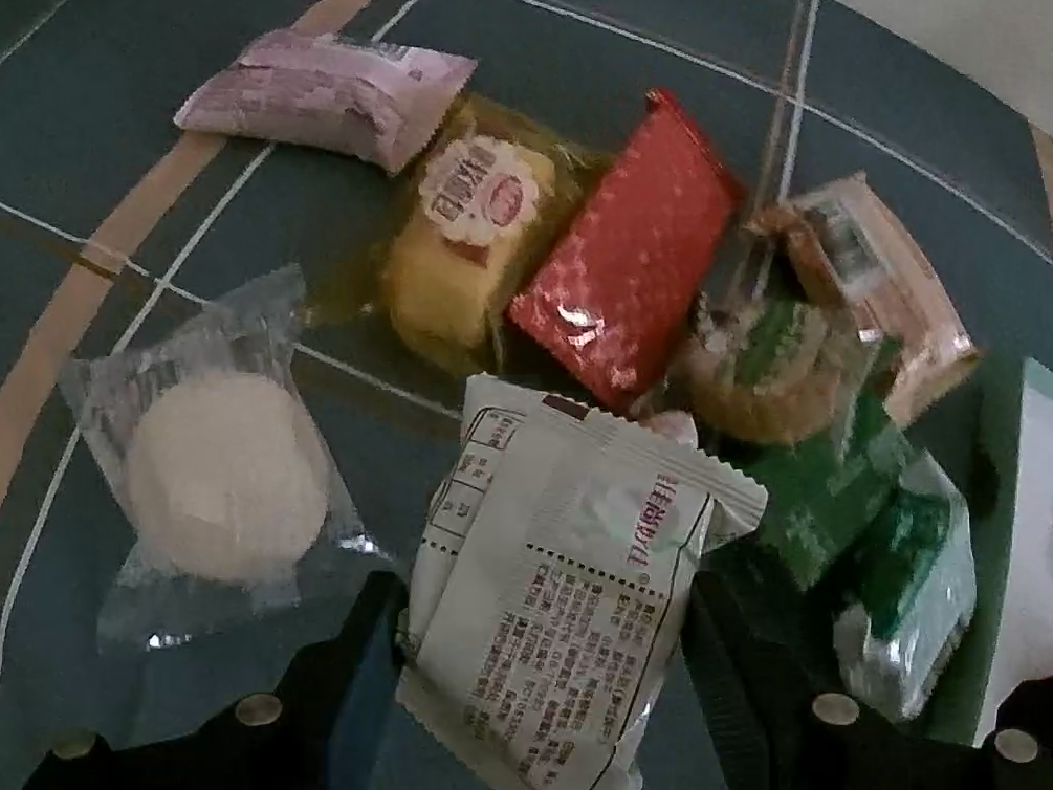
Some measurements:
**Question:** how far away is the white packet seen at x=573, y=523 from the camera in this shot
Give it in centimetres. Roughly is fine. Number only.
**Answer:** 11

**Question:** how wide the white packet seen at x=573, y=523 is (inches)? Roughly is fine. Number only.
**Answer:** 2

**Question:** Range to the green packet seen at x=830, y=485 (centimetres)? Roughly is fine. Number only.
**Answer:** 18

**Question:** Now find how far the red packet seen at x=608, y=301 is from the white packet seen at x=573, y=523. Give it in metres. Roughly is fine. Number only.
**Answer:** 0.10

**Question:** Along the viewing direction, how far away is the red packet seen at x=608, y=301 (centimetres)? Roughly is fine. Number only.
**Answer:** 20

